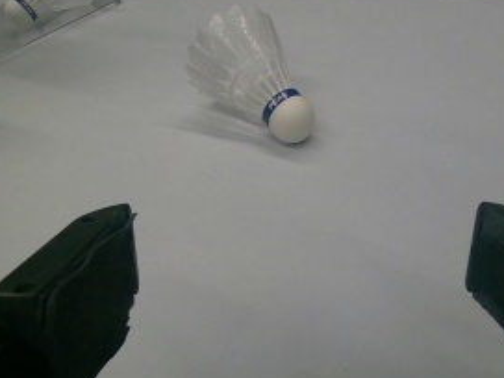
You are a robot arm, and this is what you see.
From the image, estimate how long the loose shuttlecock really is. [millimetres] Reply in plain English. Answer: 74 mm, roughly.
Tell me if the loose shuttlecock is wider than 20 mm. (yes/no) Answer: Yes.
